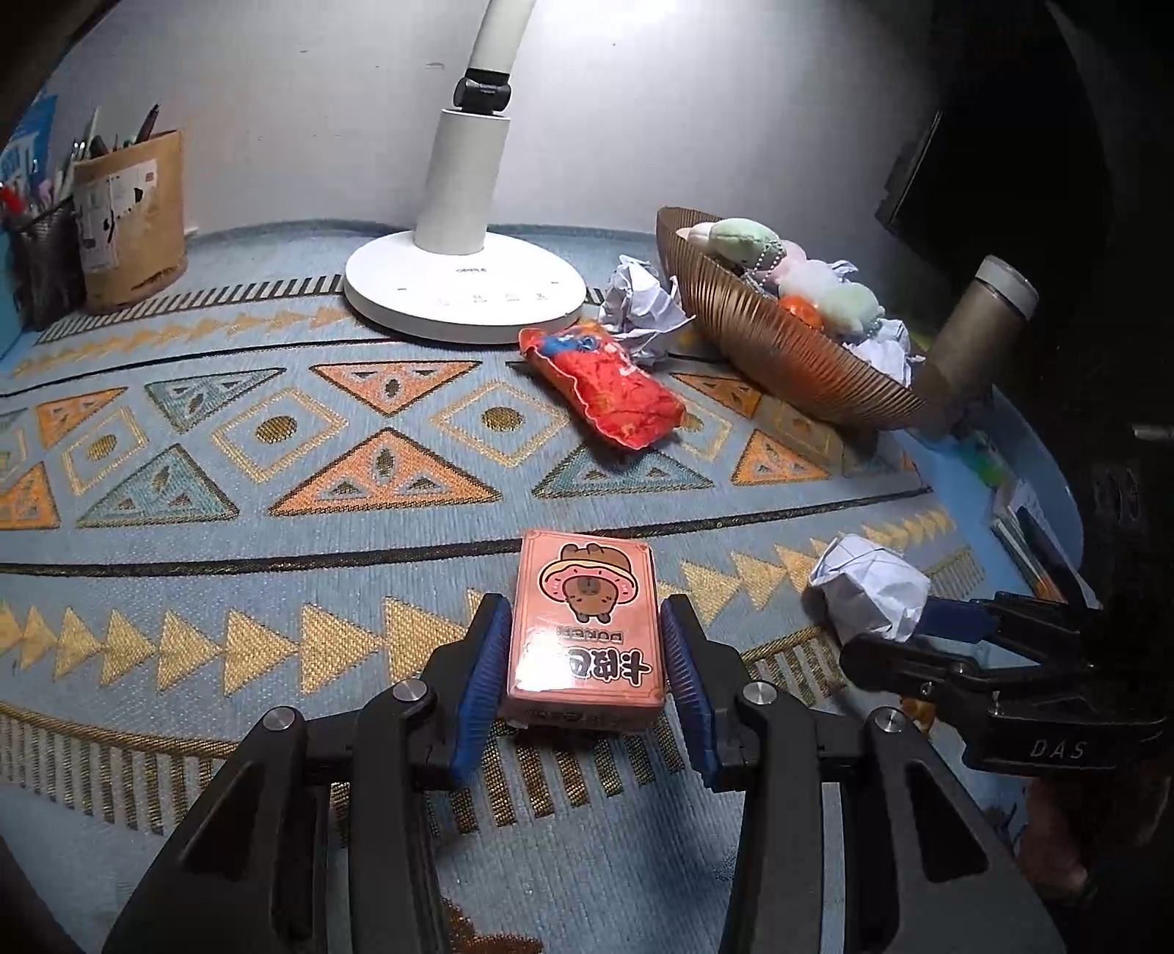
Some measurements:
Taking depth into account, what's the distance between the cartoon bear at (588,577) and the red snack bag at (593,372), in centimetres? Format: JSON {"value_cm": 11.2}
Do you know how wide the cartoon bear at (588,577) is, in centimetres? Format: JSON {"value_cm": 2.3}
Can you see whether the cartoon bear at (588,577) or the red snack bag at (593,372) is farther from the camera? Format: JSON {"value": "red snack bag"}
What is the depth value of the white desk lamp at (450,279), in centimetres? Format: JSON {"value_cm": 24.0}
